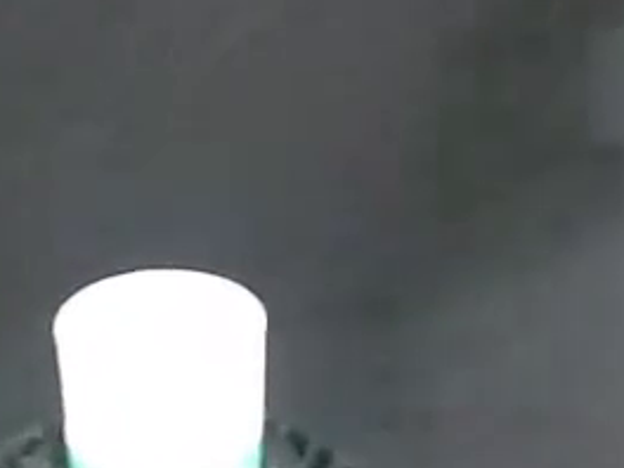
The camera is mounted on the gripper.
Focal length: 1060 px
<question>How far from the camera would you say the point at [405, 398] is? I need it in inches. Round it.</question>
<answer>Approximately 9 in.</answer>
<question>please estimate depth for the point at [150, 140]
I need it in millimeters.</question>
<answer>The depth is 208 mm.</answer>
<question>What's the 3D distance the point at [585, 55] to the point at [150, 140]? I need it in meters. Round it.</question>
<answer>approx 0.08 m</answer>
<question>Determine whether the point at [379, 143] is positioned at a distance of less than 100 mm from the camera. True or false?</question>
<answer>False.</answer>
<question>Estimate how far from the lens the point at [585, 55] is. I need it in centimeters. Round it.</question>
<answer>It's 21 cm away.</answer>
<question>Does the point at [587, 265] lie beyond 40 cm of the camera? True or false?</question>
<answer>False.</answer>
